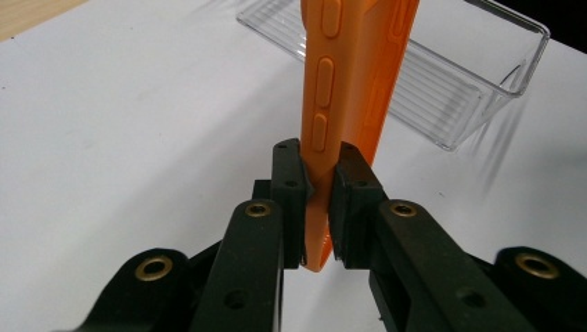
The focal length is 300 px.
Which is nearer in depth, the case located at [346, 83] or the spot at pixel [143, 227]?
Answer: The case located at [346, 83].
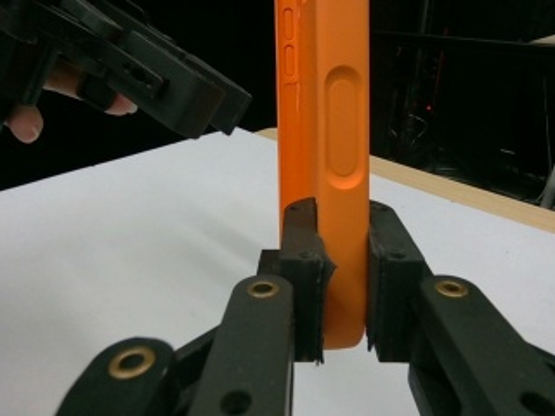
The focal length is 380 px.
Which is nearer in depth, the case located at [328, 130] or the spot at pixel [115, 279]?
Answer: The case located at [328, 130].
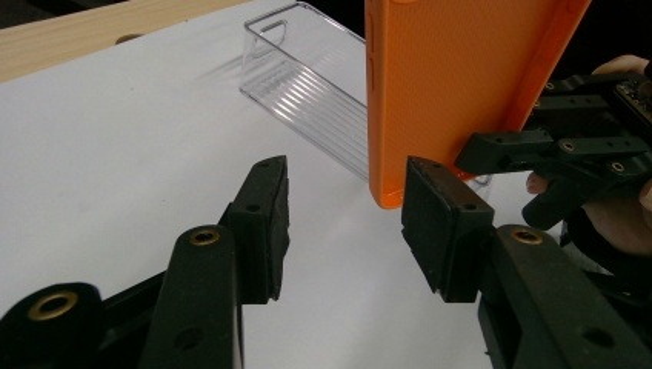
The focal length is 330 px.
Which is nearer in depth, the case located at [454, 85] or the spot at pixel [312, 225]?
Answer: The case located at [454, 85].
